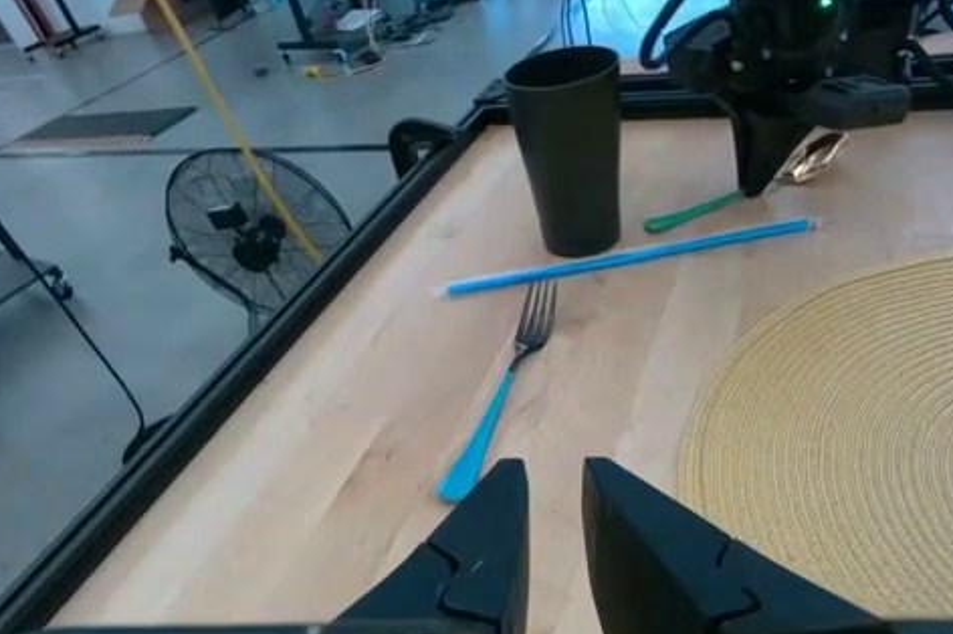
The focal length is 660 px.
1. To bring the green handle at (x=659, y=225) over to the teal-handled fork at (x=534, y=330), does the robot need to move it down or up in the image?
Down.
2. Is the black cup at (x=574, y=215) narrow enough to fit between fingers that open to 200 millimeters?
Yep.
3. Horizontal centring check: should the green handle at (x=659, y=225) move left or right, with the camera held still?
Left.
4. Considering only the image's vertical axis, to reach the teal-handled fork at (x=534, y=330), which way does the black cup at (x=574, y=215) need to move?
Down.
